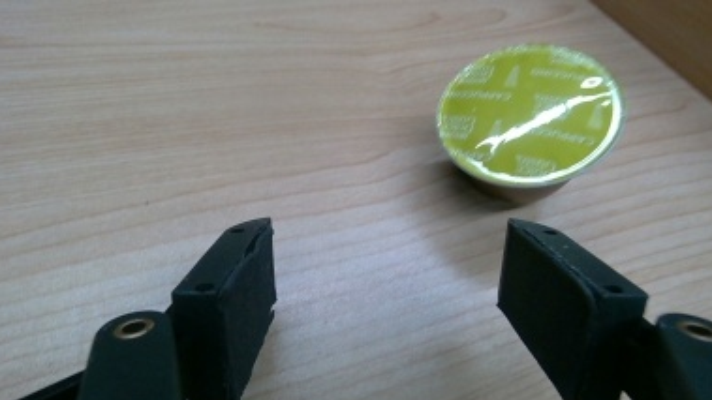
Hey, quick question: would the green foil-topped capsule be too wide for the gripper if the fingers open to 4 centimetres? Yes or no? yes
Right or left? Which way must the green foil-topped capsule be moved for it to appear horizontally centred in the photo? left
